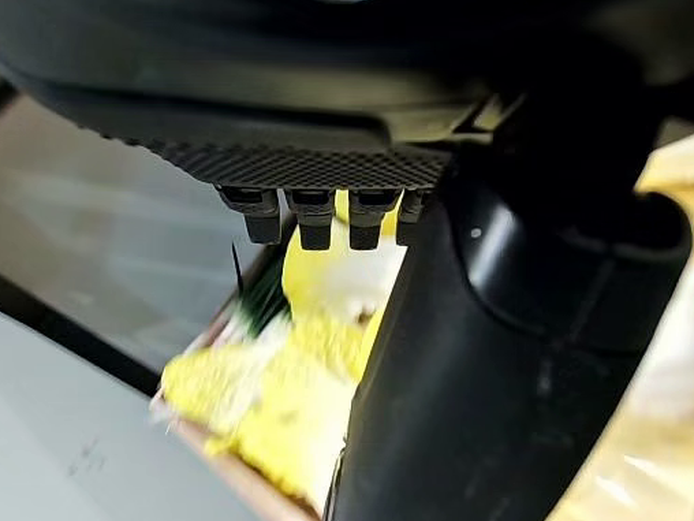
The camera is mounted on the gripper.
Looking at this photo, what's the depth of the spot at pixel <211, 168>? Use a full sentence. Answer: In camera coordinates, the spot at pixel <211, 168> has a depth of 8.3 cm.
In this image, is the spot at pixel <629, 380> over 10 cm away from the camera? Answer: no
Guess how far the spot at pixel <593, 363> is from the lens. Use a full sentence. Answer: From where the picture was taken, the spot at pixel <593, 363> is about 5.3 cm away.
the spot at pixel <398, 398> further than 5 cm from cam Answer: yes
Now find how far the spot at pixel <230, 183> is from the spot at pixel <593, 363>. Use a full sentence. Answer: Going straight from the spot at pixel <593, 363> to the spot at pixel <230, 183> covers 7.7 cm.
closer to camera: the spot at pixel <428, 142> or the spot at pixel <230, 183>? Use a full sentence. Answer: Of the spot at pixel <428, 142> and the spot at pixel <230, 183>, nearest the camera position is the spot at pixel <428, 142>.
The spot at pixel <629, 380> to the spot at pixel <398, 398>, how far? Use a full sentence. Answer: The Euclidean distance from the spot at pixel <629, 380> to the spot at pixel <398, 398> measures 3.2 cm.
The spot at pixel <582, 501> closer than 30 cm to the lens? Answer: yes
